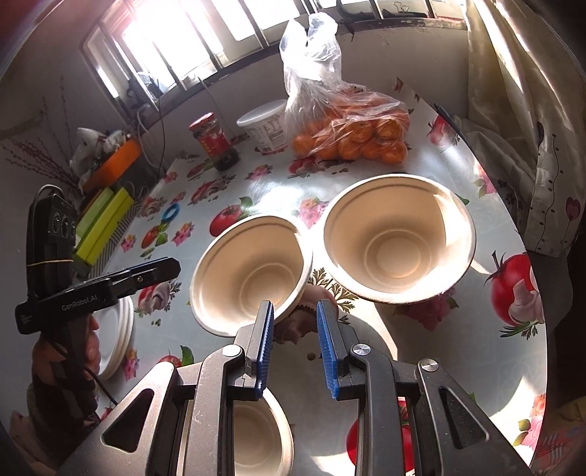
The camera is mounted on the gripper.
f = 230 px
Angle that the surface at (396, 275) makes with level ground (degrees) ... 1
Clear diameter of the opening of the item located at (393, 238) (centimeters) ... 12.0
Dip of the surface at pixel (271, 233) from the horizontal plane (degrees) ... 51
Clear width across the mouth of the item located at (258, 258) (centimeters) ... 12.1
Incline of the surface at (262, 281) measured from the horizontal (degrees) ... 5
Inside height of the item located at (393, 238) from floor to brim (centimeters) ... 4.7
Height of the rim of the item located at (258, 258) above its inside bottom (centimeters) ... 4.8
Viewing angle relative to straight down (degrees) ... 46
